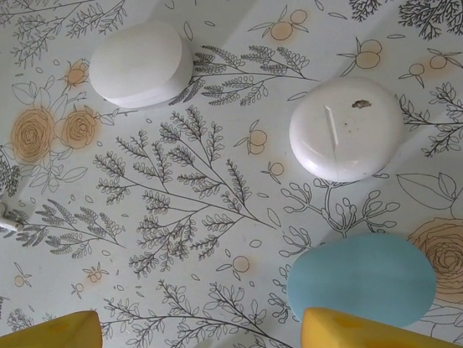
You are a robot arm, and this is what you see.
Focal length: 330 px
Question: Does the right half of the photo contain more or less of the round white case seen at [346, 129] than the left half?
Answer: more

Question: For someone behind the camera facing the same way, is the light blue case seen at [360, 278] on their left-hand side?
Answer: no

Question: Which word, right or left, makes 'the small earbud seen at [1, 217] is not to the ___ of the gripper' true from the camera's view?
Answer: right

